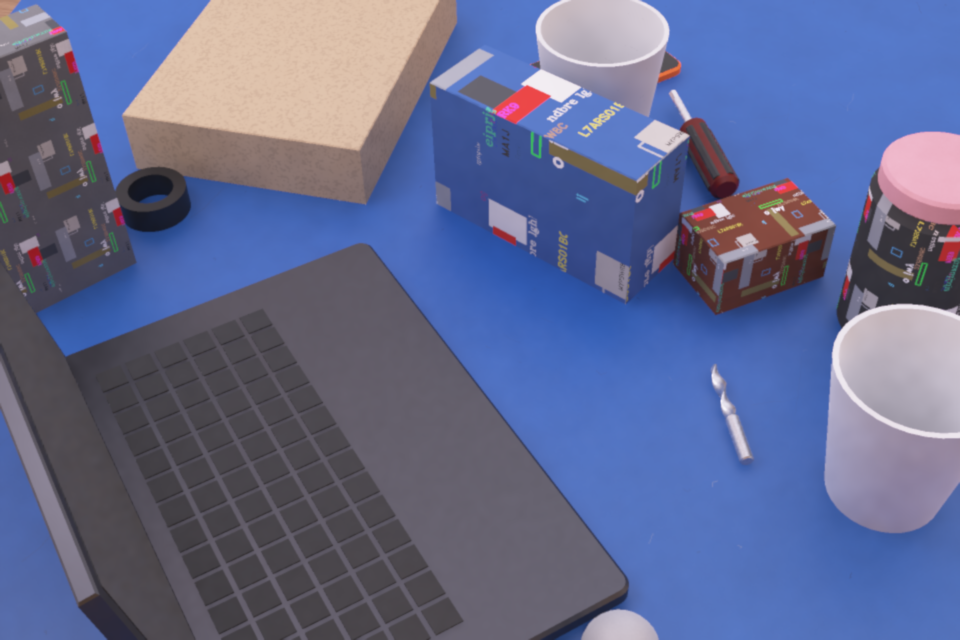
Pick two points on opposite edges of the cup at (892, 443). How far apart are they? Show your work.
Actual size ≈ 12.4 cm
Endpoints: (892, 305), (892, 532)
Size in the image = 532 - 305 = 227 px
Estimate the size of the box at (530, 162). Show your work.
Actual size ≈ 17.8 cm
Endpoints: (432, 119), (676, 228)
Size in the image = √((676 - 432)² + (228 - 119)²) = 267 px
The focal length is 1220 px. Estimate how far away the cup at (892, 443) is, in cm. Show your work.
Depth = focal length · actual size / size in the image = 1220 · 12.4 / 227 = 66.6 cm
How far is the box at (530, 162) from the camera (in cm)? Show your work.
Depth = focal length · actual size / size in the image = 1220 · 17.8 / 267 = 81.3 cm
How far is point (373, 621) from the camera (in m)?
0.623
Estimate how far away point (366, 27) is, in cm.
94.5
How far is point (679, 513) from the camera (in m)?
0.681
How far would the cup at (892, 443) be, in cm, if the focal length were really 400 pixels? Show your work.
Depth = focal length · actual size / size in the image = 400 · 12.4 / 227 = 21.9 cm
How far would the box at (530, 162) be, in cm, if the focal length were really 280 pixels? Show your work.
Depth = focal length · actual size / size in the image = 280 · 17.8 / 267 = 18.7 cm
